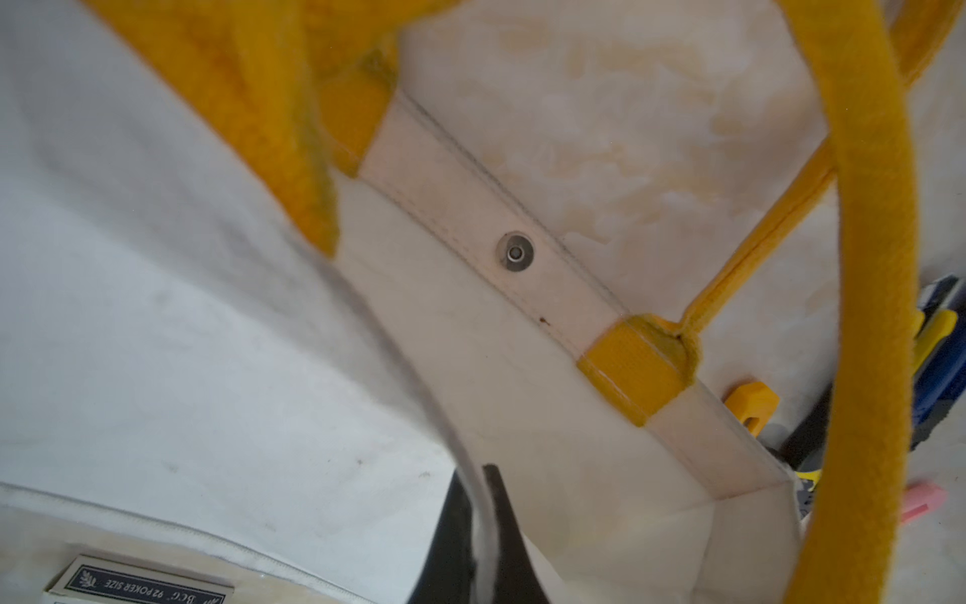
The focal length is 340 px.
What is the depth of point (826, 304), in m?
0.17
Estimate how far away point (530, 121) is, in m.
0.12
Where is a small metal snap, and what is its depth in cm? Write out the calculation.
Pixel: (514, 250)
Endpoints: (500, 240), (530, 264)
Apparent size = √((530 − 500)² + (264 − 240)²) = 38 px
Real size ≈ 1.6 cm
Distance from the camera = focal length × real size ÷ apparent size = 340 × 1.6 ÷ 38 = 14.3 cm
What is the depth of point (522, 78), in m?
0.11
